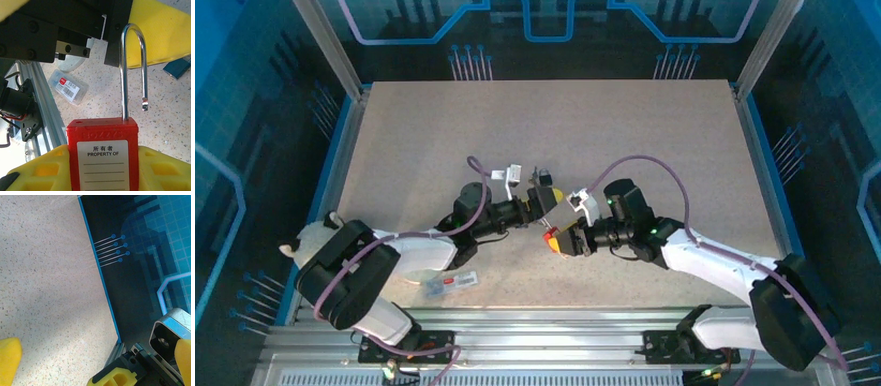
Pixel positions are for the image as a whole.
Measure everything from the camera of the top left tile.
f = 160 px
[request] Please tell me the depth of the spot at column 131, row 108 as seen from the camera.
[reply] 0.228 m
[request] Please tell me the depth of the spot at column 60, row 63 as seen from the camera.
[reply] 0.391 m
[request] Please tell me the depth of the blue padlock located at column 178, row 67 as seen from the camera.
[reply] 0.195 m
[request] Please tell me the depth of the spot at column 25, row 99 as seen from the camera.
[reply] 0.396 m
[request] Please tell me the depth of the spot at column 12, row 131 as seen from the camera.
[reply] 0.445 m
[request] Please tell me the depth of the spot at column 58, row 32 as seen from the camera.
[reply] 0.118 m
